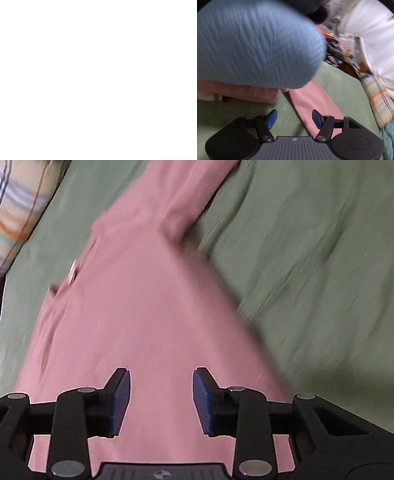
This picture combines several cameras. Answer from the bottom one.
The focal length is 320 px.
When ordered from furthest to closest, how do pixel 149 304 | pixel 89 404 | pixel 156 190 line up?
pixel 156 190, pixel 149 304, pixel 89 404

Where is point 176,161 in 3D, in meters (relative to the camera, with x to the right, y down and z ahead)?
(-0.025, -0.218, 0.401)

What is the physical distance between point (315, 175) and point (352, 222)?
6.2cm

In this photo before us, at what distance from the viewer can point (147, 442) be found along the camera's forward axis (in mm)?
279

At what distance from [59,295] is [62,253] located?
183 mm

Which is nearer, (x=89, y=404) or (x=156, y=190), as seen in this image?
(x=89, y=404)

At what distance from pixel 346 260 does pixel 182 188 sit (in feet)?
0.78

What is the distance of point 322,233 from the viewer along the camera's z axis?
216mm

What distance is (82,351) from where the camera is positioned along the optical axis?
430mm

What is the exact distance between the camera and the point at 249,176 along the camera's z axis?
0.29 m

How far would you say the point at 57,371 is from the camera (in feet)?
1.59

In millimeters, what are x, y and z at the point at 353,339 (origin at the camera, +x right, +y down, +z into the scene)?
(97, 13, 178)

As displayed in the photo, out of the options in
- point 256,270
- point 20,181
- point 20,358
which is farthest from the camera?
point 20,181

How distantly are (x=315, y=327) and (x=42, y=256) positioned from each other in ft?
2.95

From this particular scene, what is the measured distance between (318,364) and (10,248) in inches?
56.17

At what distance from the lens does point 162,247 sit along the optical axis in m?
0.35

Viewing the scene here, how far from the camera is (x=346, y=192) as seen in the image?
0.21 meters

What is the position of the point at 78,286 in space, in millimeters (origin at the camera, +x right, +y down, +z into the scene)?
(-204, -57, 520)

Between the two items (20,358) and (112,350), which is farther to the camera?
(20,358)

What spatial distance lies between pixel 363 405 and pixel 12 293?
4.124 ft

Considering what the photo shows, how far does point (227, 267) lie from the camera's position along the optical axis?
283mm

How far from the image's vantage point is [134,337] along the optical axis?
0.34 metres

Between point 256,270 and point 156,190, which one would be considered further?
point 156,190
